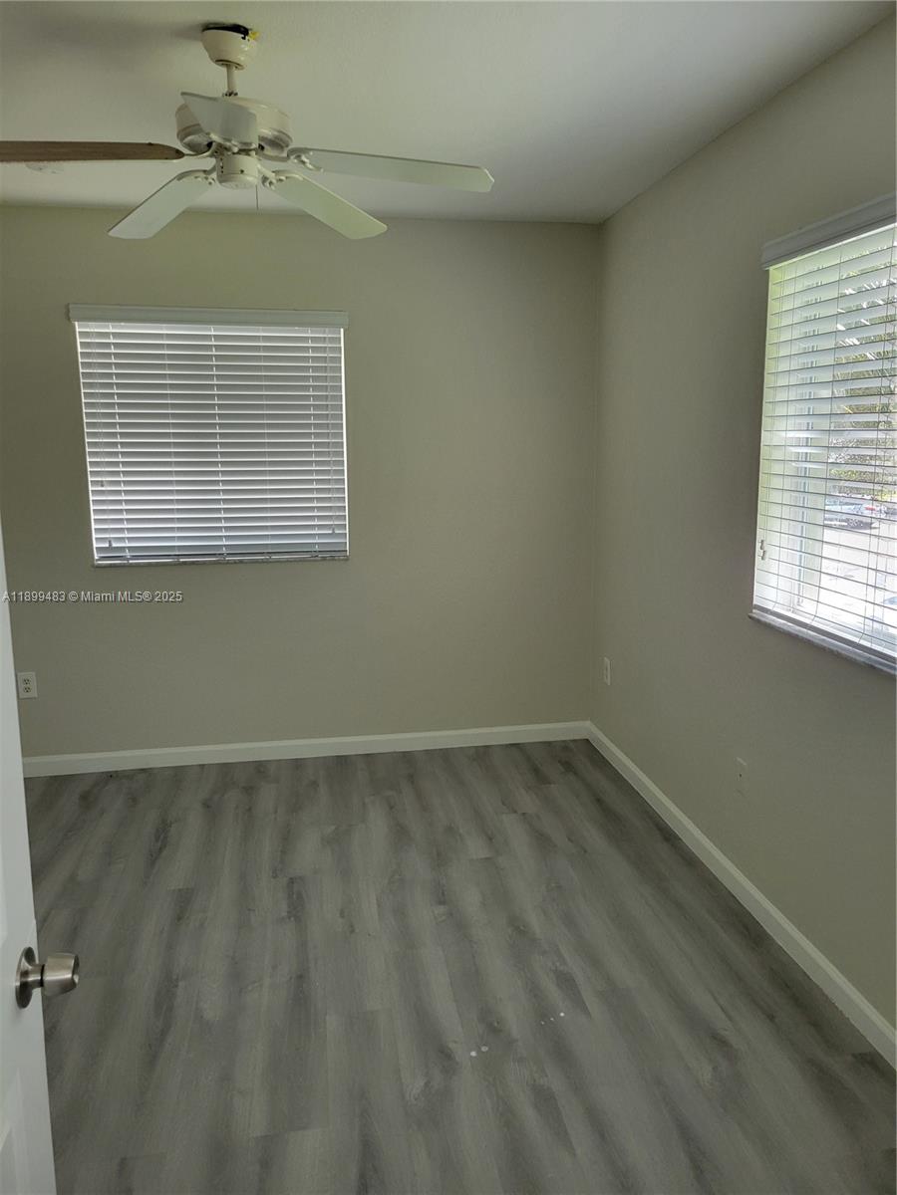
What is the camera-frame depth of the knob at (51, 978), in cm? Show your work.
Edge pixels: (15, 978), (79, 978)
Physical size across the line of sight ≈ 7.3 cm
Size in the image = 79 - 15 = 64 px
Focal length ≈ 900 px
Depth = focal length * physical size / size in the image = 900 * 7.3 / 64 = 102.7 cm
